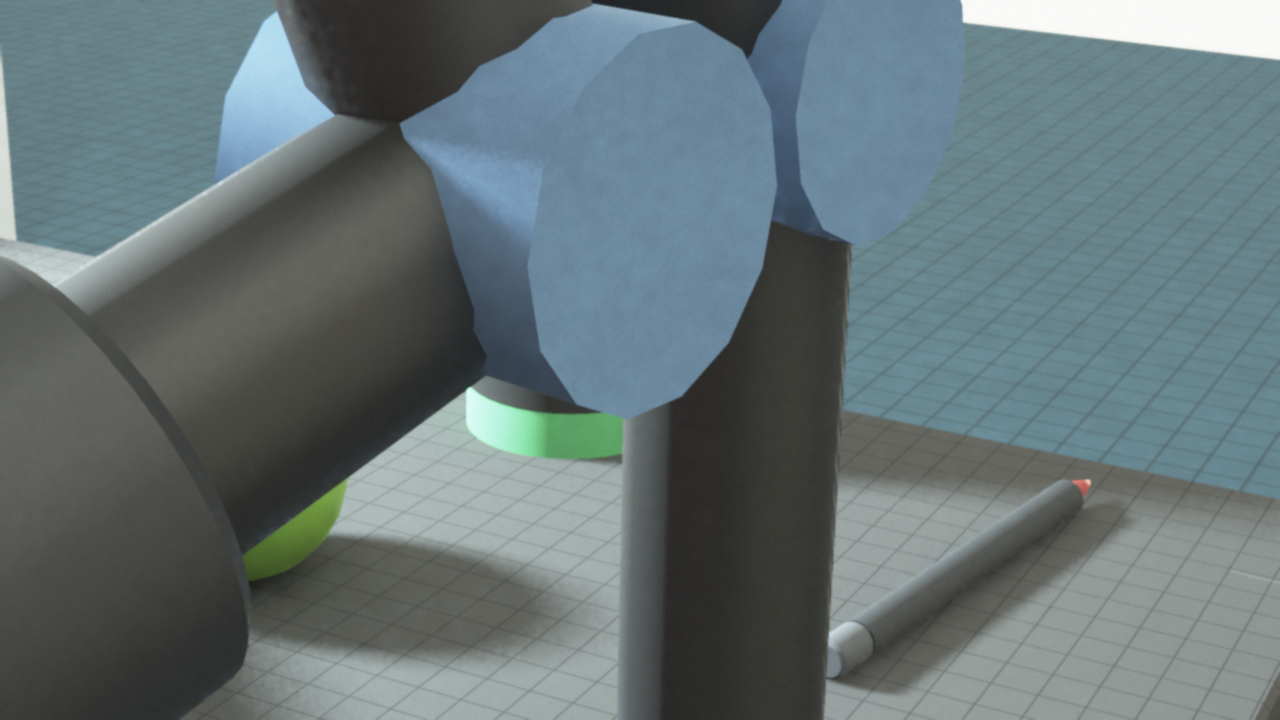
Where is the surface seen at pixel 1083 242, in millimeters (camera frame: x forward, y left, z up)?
(3446, -714, 189)

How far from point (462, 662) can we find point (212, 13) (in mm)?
4680

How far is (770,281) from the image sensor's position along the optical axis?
1.211 feet

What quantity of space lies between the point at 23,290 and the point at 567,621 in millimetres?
343

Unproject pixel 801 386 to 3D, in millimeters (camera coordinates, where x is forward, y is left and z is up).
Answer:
(379, -29, -5)

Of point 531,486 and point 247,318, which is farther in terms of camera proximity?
point 531,486

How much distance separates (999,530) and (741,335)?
24.7 centimetres

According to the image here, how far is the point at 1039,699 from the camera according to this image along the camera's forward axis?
20.90 inches

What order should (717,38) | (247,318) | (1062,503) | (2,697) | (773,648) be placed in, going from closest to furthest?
(2,697) → (247,318) → (717,38) → (773,648) → (1062,503)

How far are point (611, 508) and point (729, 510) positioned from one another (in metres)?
0.251

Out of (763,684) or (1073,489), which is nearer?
(763,684)

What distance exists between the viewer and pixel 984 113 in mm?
4267

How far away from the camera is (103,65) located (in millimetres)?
4490

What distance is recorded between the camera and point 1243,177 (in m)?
3.849

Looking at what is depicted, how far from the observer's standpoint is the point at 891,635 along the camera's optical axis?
21.65 inches

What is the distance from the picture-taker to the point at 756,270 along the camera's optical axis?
30.1 centimetres

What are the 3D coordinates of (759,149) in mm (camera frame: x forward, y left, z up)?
(295, -16, 29)

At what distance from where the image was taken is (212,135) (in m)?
3.961

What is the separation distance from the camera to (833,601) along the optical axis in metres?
0.579

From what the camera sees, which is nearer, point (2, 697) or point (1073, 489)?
point (2, 697)

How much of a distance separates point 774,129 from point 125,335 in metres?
0.131

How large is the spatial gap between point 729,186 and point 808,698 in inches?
5.75

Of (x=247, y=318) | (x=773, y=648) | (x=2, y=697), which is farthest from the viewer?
(x=773, y=648)
